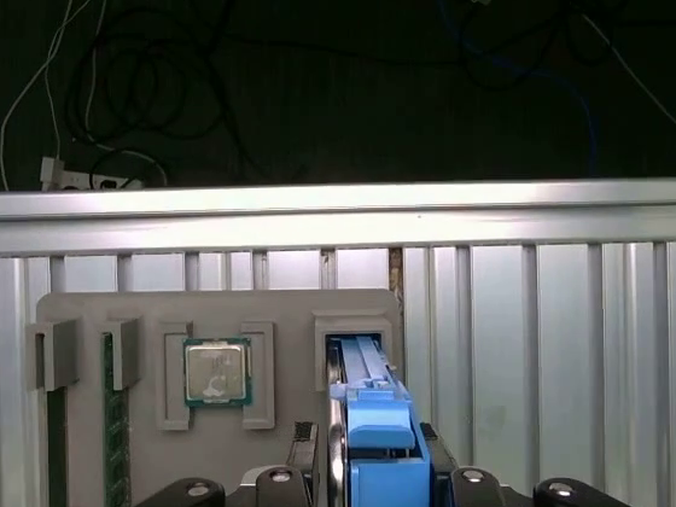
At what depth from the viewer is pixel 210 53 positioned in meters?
1.109

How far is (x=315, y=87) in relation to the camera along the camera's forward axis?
43.76 inches

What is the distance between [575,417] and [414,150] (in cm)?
90.1

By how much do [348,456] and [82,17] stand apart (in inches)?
51.56

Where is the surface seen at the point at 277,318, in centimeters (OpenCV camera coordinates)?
(-3.5, 3.7, 27.1)

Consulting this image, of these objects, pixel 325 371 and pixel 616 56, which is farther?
pixel 616 56

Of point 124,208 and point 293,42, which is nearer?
point 124,208

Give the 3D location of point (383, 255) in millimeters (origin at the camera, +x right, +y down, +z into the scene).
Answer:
(27, 1, 282)

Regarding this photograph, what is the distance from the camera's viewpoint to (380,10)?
1.113 meters

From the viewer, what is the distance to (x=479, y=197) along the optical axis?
0.282 metres

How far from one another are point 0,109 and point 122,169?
0.327 meters

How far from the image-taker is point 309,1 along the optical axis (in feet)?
3.638

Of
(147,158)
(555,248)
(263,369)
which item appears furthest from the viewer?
(147,158)

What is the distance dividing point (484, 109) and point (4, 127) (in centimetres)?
113.1

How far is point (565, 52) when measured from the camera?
1.125m

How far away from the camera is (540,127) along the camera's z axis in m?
1.125

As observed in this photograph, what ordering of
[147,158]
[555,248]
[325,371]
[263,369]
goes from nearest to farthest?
[325,371] < [263,369] < [555,248] < [147,158]

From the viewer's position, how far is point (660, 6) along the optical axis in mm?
1128

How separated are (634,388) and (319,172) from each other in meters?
0.898

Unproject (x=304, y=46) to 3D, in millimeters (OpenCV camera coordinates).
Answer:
(-77, -482, 1111)

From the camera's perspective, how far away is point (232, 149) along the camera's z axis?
110.9 centimetres

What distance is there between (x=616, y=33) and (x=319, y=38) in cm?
70.6

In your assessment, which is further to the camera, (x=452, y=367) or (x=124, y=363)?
(x=452, y=367)
